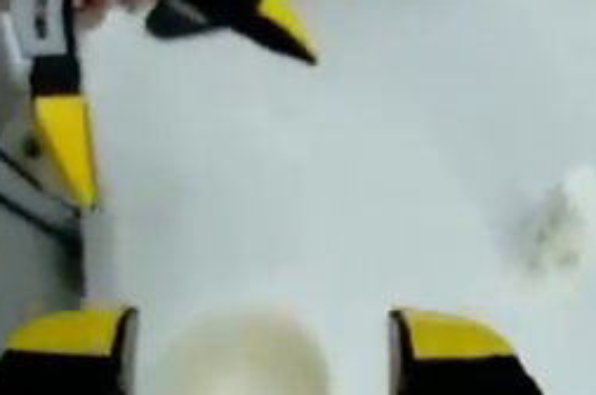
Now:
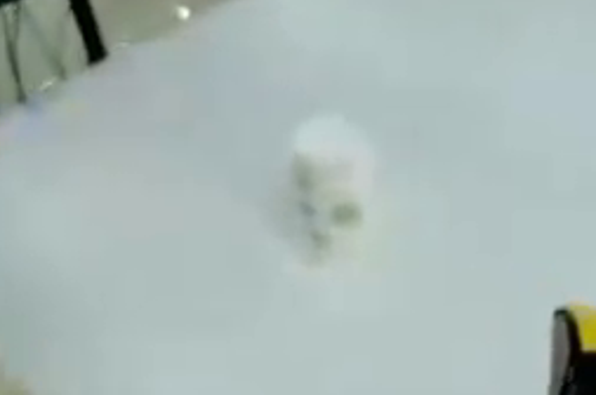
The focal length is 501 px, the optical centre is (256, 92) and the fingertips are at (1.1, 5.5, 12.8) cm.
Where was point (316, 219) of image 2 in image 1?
[543, 252]
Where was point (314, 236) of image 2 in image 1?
[532, 264]
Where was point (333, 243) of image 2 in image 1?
[546, 278]
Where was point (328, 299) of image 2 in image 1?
[526, 325]
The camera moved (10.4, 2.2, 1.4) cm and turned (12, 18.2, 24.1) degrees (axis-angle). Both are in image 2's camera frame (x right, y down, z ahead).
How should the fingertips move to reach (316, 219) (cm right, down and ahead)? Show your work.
In image 1: (543, 252)
Lens distortion: too large to triangulate
Depth ≈ 29.5 cm
Right of the camera ≈ 3.7 cm
Down from the camera ≈ 7.7 cm
Offset = (right, down, depth) - fingertips = (3.7, 7.7, 29.5) - (1.1, 5.5, 12.8) = (2.6, 2.2, 16.7) cm
Between the fingers? no
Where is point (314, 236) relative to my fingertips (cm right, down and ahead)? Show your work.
In image 1: (532, 264)
Lens distortion: too large to triangulate
Depth ≈ 30.4 cm
Right of the camera ≈ 3.7 cm
Down from the camera ≈ 9.1 cm
Offset = (right, down, depth) - fingertips = (3.7, 9.1, 30.4) - (1.1, 5.5, 12.8) = (2.6, 3.6, 17.6) cm
Between the fingers? no
